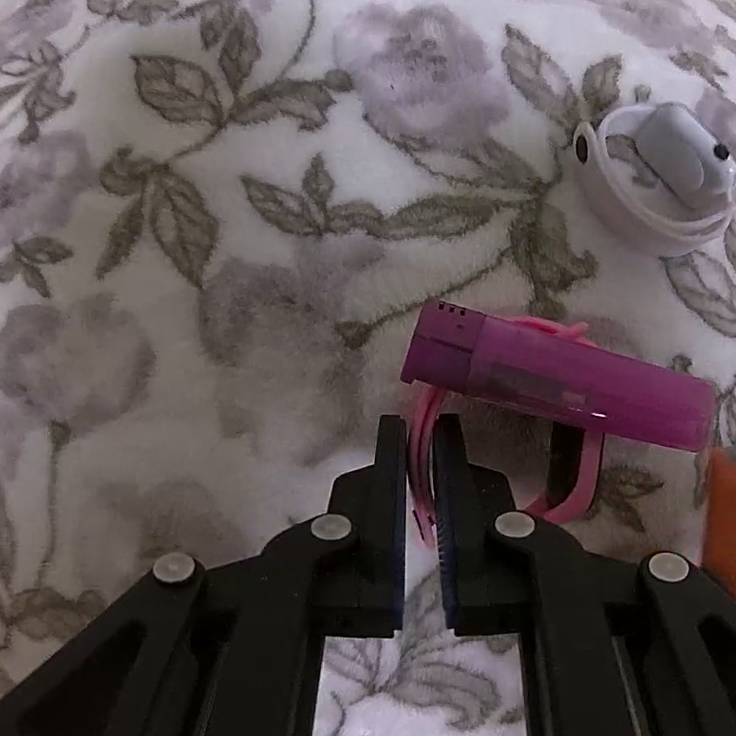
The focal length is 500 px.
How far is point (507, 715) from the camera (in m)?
0.114
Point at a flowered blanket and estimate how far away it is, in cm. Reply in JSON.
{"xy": [125, 173], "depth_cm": 15.0}
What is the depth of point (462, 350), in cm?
10.8
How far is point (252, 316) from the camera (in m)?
0.142
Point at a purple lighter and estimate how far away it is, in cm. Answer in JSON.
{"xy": [469, 353], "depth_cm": 10.8}
